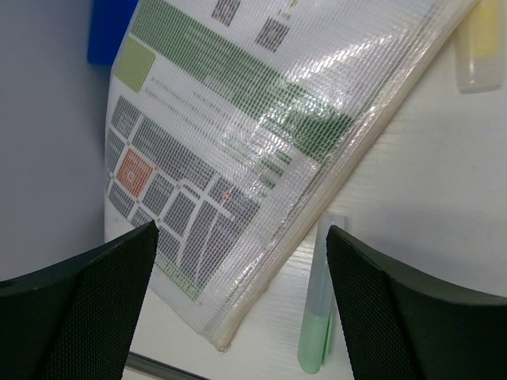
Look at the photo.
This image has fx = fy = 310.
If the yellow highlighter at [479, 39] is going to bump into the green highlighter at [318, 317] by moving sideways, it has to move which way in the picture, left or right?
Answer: left
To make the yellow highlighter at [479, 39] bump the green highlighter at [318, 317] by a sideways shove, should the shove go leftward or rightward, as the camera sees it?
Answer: leftward
